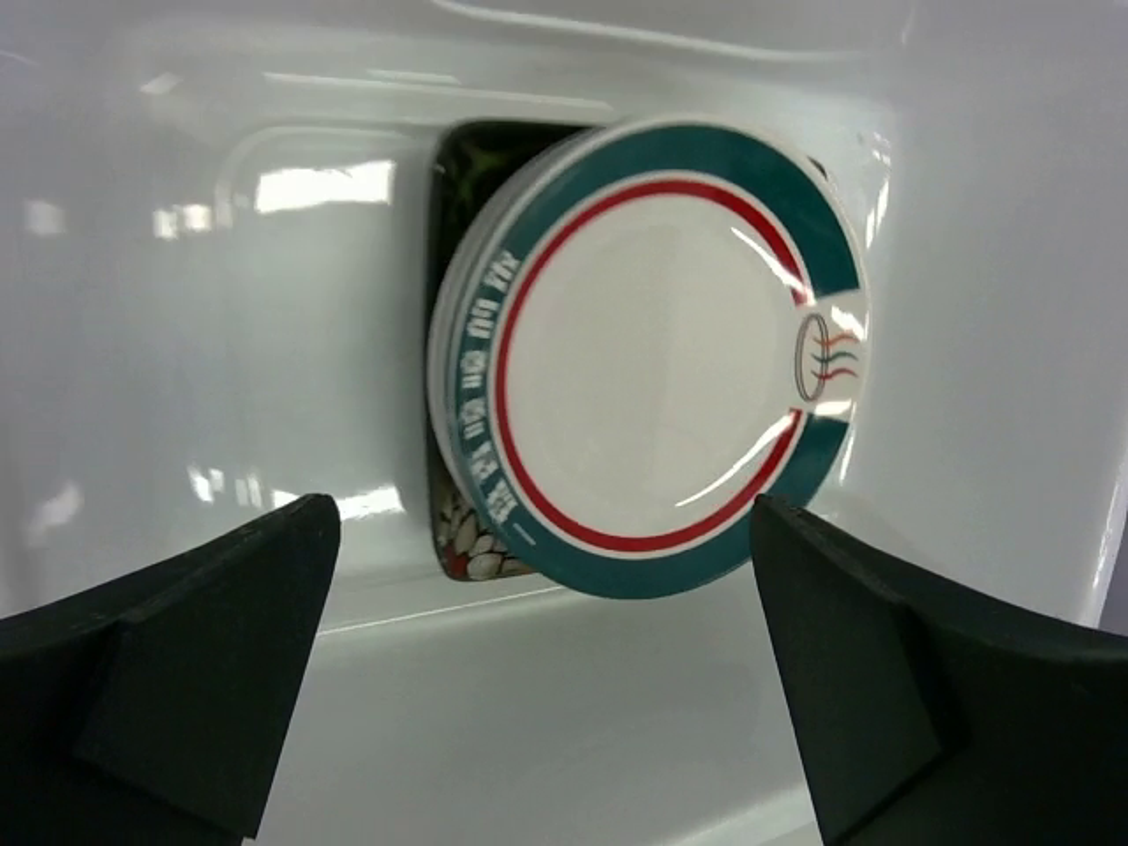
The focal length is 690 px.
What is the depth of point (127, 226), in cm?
23.7
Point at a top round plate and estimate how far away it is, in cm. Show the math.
Position in the image: (654, 351)
Edge pixels: (648, 122), (648, 598)
Span in the image = 598 - 122 = 476 px
Actual span ≈ 19.5 cm
Depth = focal length · actual span / span in the image = 690 · 19.5 / 476 = 28.3 cm
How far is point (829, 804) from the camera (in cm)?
10.7
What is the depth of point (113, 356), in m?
0.247
